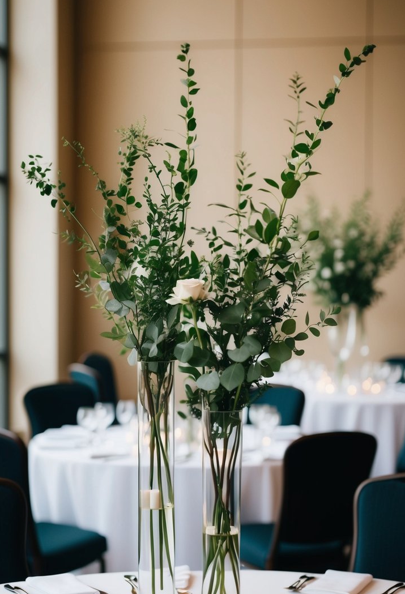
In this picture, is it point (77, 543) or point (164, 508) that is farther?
point (77, 543)

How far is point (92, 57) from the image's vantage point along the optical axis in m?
7.50

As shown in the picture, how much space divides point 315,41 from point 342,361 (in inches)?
132

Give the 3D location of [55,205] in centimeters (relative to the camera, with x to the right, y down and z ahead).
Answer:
(-33, -21, 169)

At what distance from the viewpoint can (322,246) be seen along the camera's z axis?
6522mm

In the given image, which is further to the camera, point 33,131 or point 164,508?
point 33,131

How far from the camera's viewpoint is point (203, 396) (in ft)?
5.03

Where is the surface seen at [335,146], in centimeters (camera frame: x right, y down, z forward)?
(131, -148, 732)

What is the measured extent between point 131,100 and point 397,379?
381cm

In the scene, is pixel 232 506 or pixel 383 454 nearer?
pixel 232 506

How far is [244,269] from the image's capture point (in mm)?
1521

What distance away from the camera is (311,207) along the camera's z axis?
6843mm

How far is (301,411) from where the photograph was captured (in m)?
4.78

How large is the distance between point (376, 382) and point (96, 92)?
13.2 feet

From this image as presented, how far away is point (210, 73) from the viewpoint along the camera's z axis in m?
7.39

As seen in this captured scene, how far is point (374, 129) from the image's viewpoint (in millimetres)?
7288

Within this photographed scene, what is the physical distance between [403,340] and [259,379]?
6.04m

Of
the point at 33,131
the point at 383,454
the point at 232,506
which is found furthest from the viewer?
the point at 33,131

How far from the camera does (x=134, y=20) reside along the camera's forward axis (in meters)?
7.44

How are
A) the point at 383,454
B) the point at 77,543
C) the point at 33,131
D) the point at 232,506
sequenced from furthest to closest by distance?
the point at 33,131 > the point at 383,454 > the point at 77,543 > the point at 232,506

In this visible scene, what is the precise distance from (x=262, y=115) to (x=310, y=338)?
2.26 meters

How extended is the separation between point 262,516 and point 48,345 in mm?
3655

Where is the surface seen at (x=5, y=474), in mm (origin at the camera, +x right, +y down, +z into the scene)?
(-882, 796, 3331)
